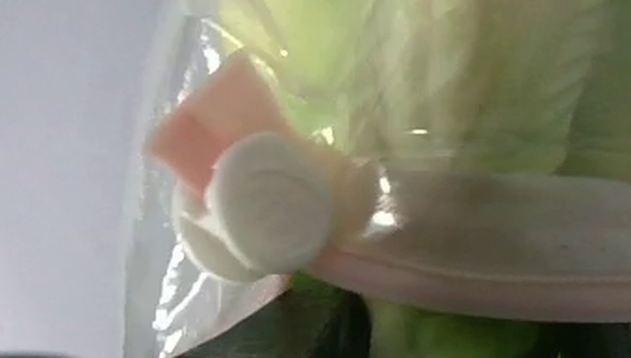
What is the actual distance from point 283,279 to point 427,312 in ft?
0.061

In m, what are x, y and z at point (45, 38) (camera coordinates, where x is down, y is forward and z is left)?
(-0.136, 0.821, 0.250)

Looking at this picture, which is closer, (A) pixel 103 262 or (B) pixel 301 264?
(B) pixel 301 264

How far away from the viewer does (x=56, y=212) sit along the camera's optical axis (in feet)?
2.713

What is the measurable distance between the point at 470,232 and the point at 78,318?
2.592 ft

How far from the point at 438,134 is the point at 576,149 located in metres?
0.017

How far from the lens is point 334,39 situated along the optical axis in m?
0.102

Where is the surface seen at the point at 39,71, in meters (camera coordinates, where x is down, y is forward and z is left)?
(-0.104, 0.821, 0.253)

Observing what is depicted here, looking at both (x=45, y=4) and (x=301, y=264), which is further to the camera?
(x=45, y=4)

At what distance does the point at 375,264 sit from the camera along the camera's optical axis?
9.4cm

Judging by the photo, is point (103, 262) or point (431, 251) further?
point (103, 262)

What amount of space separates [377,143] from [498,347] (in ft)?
0.092

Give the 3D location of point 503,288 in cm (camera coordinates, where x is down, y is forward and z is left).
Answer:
(1.2, 8.9, -2.1)

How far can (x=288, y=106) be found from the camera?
0.108 m

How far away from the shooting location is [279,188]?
99 millimetres

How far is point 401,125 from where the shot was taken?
0.305ft

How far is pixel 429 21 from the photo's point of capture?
0.288ft

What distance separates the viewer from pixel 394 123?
0.308 ft

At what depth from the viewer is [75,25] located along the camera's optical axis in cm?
82.6

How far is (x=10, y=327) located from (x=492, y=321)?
2.606 feet

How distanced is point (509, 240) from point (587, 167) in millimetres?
14
